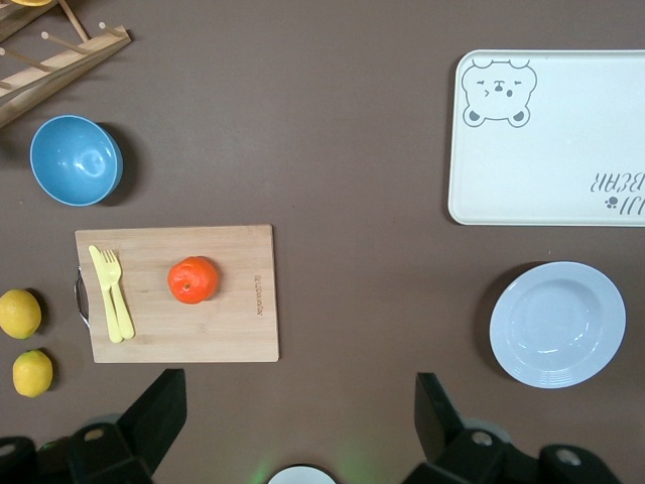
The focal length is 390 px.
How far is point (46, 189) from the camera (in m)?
0.596
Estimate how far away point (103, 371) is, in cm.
70.6
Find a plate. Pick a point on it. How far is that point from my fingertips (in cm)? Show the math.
Where the fingertips would meet: pixel (301, 394), depth ≈ 16.4 cm
Plate: pixel (557, 325), depth ≈ 66.7 cm
Forward = object depth - fingertip depth = 66.7 - 16.4 = 50.3 cm
Right of the fingertips ≈ 41.0 cm
Down from the fingertips ≈ 7.3 cm
Distance = √(forward² + right² + down²) = √(50.3² + 41.0² + 7.3²) = 65.3 cm
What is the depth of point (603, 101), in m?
0.603
